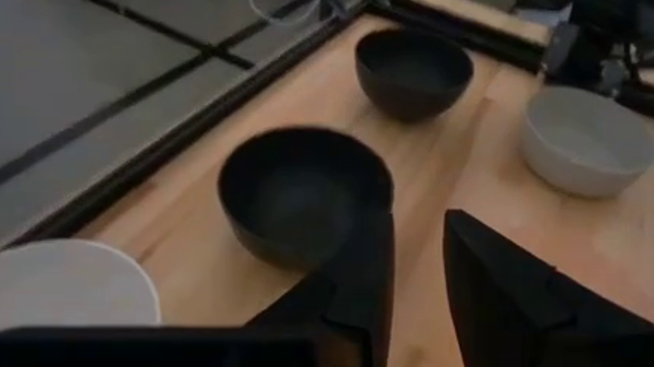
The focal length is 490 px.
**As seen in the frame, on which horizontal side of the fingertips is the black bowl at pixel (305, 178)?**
left

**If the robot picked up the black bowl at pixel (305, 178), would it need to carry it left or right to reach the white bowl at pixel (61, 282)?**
left

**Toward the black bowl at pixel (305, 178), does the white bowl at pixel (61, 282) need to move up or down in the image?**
up

